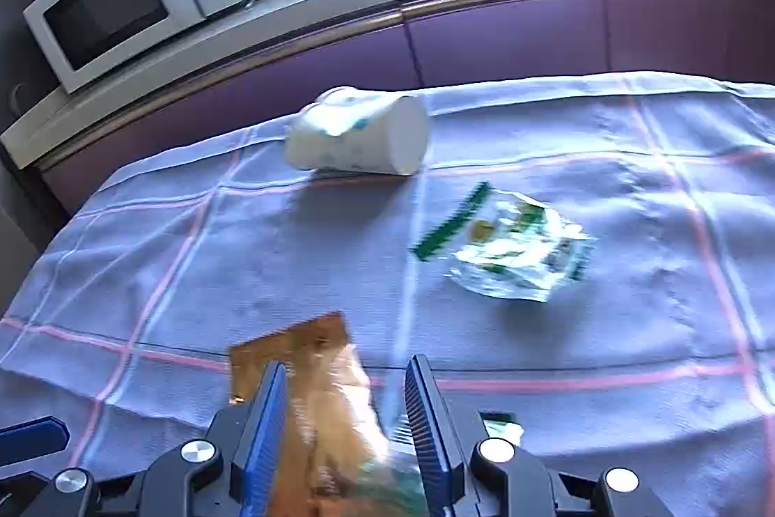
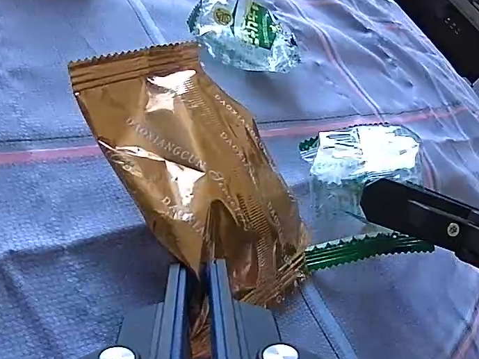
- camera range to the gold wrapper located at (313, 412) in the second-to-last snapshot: 6.4 inches
